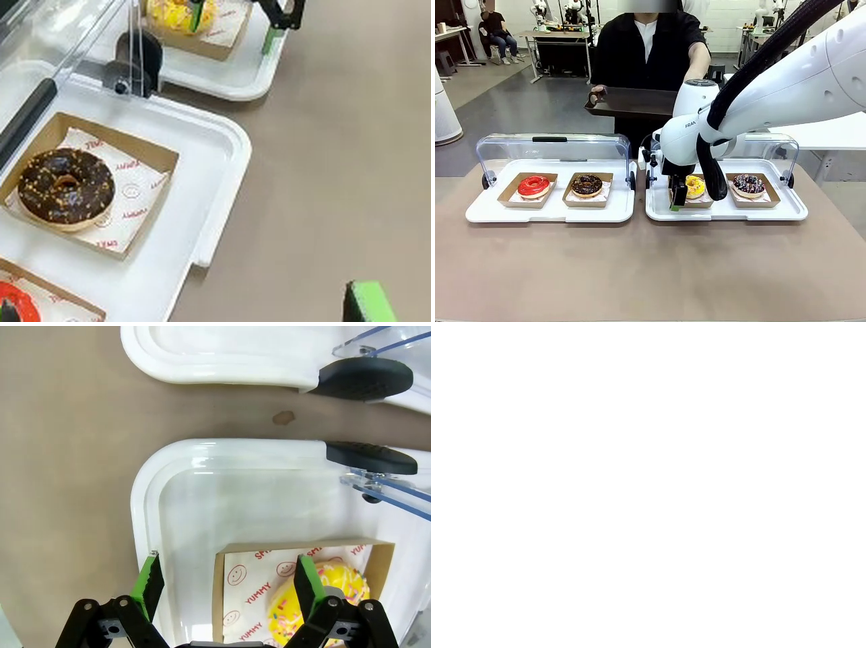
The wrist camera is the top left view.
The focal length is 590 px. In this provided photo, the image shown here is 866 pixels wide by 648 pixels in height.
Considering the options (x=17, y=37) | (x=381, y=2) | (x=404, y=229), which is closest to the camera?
(x=17, y=37)

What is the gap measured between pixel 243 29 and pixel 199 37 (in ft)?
0.251

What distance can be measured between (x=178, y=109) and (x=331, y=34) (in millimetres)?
291

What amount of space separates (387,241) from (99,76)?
37.0 cm

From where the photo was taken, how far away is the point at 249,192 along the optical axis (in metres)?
0.615

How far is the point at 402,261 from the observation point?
588mm

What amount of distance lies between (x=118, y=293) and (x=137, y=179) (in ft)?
0.410

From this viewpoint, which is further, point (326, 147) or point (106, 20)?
point (326, 147)

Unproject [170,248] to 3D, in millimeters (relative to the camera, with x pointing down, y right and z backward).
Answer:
(82, -42, -548)

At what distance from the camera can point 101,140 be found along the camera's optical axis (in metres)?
0.602

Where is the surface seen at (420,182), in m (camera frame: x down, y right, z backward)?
(0.027, 0.239, -0.658)

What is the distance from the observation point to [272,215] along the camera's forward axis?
1.969 ft

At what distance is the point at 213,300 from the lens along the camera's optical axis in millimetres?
531

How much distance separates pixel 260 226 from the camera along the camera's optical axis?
0.591m

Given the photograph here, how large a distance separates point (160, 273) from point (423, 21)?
0.597 meters

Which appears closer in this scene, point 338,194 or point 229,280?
point 229,280

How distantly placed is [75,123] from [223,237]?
19.5cm

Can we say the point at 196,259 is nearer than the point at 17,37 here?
No

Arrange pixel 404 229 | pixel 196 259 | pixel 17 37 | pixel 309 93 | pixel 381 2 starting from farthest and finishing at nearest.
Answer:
pixel 381 2, pixel 309 93, pixel 404 229, pixel 196 259, pixel 17 37

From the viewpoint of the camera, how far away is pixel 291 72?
2.441ft

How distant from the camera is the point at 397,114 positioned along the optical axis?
28.53 inches

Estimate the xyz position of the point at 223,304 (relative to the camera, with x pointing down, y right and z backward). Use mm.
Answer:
(132, 9, -530)

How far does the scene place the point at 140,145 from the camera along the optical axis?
600mm
